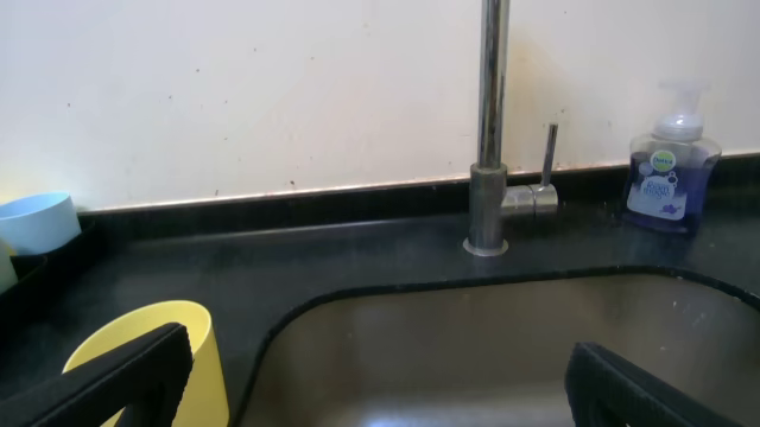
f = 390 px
Coming at the soap bottle at pixel (673, 155) from the side opposite the faucet: is that the right or left in the camera image? right
Name the side of the soap bottle at pixel (673, 155) where the faucet isn't, left or right. right
